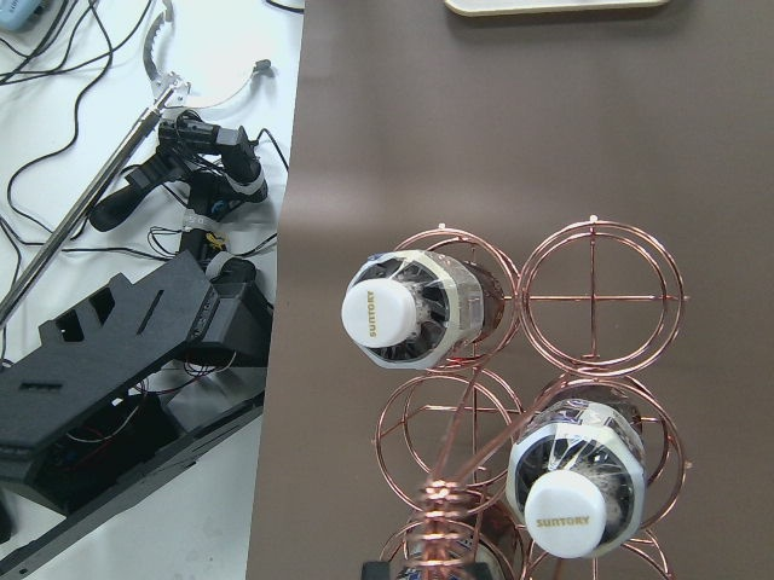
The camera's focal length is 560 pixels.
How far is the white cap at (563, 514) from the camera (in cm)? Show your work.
Actual size ≈ 3.3 cm
Edges: (524, 514), (605, 514)
Size in pixels = 605 − 524 = 81 px
Depth = focal length × actual size ÷ size in pixels = 560 × 3.3 ÷ 81 = 22.8 cm
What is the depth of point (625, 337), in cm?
45.5
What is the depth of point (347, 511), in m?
0.485
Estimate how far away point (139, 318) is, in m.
0.488
